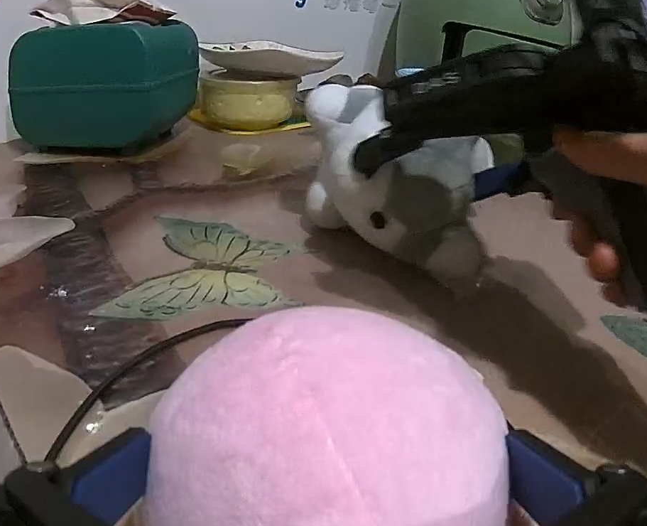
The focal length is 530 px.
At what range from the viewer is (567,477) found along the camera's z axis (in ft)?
0.308

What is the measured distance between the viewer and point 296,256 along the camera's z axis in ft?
1.172

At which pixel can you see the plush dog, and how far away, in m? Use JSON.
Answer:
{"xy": [396, 209], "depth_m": 0.305}

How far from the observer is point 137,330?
0.888ft

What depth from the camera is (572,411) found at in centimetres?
24.2

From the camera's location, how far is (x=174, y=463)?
0.368 ft

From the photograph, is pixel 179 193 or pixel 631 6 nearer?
pixel 631 6

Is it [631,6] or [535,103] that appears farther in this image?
[535,103]

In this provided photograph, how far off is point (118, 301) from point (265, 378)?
201 millimetres

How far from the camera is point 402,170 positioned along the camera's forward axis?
296 mm

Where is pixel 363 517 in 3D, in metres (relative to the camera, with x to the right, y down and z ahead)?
(0.008, 0.050, 0.096)

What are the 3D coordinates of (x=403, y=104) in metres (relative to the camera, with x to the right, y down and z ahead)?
(0.037, -0.073, 0.235)

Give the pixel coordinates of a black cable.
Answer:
[102, 389]

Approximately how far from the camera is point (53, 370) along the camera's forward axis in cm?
23.5

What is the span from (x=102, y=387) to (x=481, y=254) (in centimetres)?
23.8

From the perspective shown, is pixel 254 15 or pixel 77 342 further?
pixel 254 15

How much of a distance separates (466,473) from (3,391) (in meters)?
0.217

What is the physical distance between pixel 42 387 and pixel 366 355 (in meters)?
0.179

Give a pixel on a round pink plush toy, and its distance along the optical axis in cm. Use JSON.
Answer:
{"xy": [324, 451], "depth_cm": 10.5}

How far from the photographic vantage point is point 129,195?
1.412 ft
